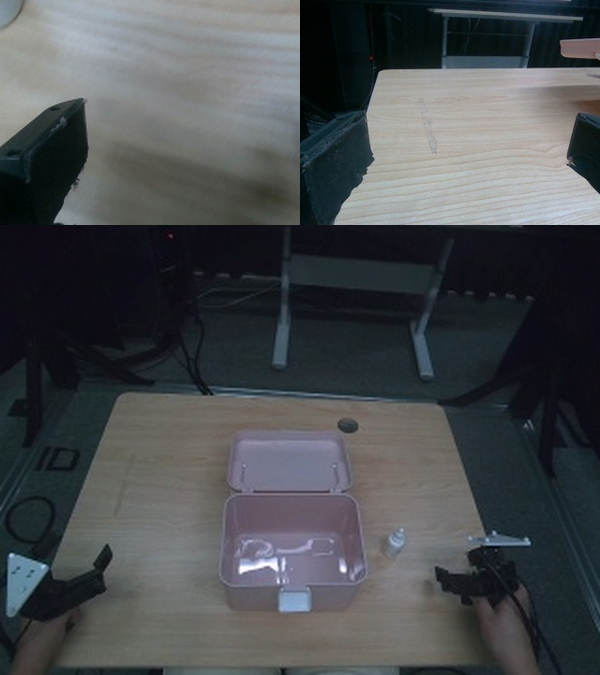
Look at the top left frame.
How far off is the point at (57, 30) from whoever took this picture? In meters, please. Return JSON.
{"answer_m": 0.132}
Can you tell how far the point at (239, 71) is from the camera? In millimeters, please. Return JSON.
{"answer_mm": 119}
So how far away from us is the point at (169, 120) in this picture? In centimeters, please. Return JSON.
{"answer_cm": 11.6}
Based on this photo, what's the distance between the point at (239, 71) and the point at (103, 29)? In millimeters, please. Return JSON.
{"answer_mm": 66}
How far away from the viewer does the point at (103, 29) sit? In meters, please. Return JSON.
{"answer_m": 0.130}
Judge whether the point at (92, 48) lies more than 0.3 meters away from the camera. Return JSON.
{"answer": false}
